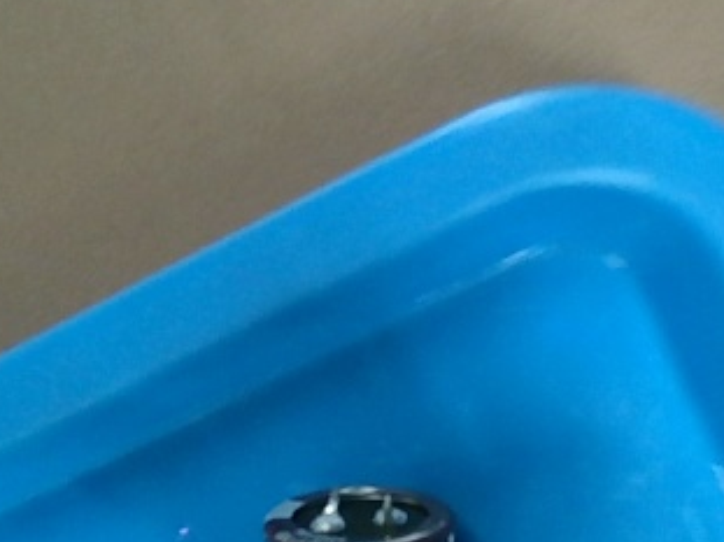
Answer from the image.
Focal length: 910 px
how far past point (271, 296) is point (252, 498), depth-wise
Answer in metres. approx. 0.033 m
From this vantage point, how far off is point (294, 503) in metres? approx. 0.147 m
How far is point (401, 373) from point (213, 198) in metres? approx. 0.046 m
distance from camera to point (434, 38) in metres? approx. 0.157 m
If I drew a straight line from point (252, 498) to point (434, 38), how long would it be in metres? approx. 0.088 m
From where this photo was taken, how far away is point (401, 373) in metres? approx. 0.158 m
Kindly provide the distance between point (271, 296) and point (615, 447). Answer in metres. approx. 0.066 m
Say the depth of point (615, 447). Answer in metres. approx. 0.153 m
